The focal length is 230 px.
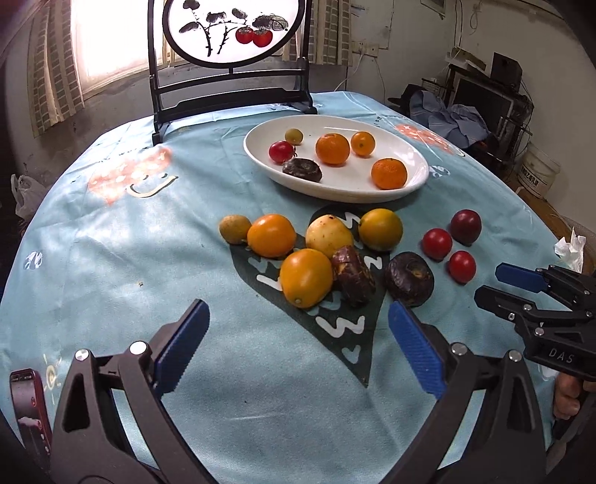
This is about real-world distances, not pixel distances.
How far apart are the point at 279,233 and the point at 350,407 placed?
0.449 feet

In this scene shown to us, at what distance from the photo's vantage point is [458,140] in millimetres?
794

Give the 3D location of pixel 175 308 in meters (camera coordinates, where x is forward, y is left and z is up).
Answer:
(0.149, 0.093, -0.055)

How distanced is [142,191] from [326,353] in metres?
0.28

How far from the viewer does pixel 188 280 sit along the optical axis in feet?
0.55

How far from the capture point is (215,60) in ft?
1.18

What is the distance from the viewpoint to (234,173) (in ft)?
0.90

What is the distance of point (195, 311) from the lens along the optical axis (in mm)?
95

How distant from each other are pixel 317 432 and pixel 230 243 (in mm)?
164

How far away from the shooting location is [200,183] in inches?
10.33

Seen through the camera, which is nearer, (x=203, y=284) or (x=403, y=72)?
(x=203, y=284)

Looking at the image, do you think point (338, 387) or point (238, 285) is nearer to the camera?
point (338, 387)

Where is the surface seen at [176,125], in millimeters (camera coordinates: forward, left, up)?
(430, 280, 254)

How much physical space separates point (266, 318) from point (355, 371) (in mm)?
71

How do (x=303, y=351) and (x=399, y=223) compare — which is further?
(x=399, y=223)

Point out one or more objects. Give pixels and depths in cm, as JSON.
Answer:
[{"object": "teal cloth", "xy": [111, 260], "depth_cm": 16.9}]

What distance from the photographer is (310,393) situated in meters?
0.12

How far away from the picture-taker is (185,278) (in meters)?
0.17
